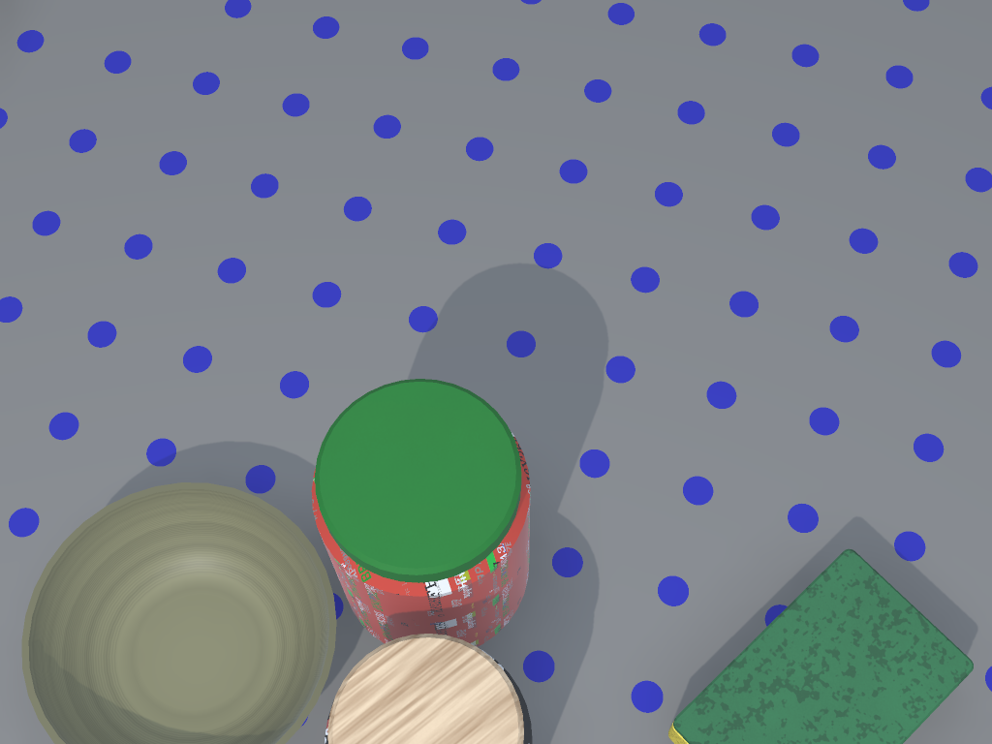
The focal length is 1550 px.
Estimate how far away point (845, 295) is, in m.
0.76
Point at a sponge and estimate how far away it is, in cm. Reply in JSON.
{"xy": [831, 669], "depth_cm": 65.9}
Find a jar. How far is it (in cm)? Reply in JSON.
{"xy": [425, 511], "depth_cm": 58.0}
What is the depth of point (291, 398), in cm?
74.4
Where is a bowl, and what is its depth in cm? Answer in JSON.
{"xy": [180, 623], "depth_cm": 69.9}
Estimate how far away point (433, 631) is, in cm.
64.2
